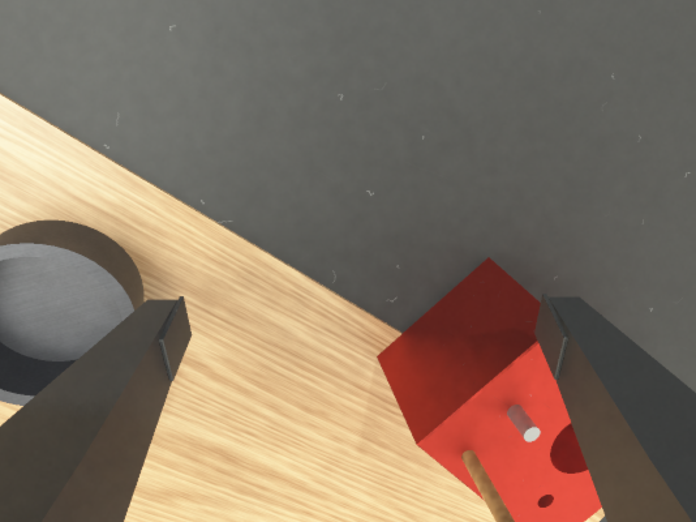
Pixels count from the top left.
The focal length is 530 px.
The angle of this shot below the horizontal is 63°.
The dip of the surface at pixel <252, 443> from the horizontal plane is 0°.
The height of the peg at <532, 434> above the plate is 9 millimetres.
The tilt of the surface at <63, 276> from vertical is 90°.
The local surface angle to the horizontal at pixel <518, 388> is 0°.
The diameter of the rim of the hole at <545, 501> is 6 millimetres.
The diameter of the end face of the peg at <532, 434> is 5 millimetres.
